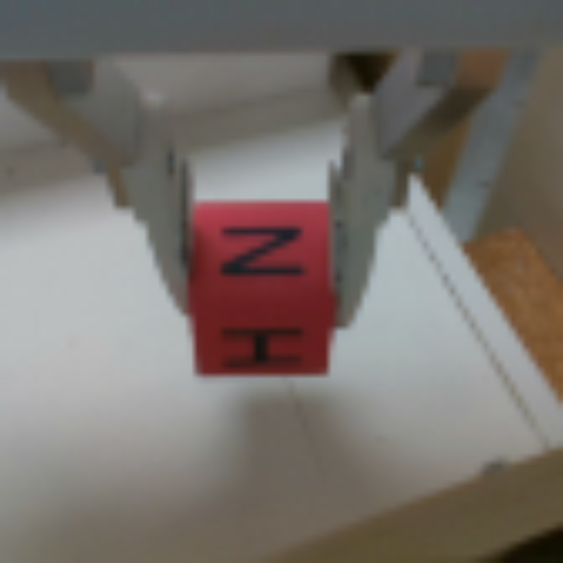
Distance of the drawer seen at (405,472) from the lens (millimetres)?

~222 mm

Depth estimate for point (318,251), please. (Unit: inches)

~7.0 in

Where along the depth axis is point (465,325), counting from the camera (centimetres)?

~25.5 cm

